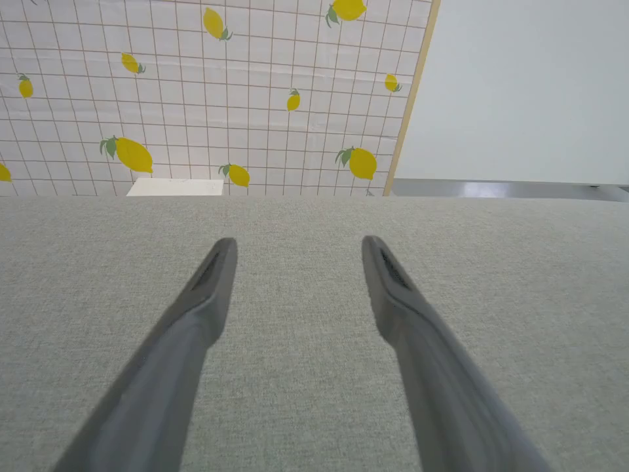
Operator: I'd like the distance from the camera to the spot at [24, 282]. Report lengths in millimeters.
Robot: 213 mm or so.
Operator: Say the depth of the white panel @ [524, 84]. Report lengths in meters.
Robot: Roughly 1.041 m.
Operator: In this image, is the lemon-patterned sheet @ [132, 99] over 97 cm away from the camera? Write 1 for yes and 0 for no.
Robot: 0
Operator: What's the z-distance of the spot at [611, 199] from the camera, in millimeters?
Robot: About 1425 mm from the camera.
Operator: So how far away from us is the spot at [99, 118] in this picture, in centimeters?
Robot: 69.7 cm from the camera.
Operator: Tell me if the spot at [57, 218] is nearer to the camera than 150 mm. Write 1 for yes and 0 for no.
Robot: 0
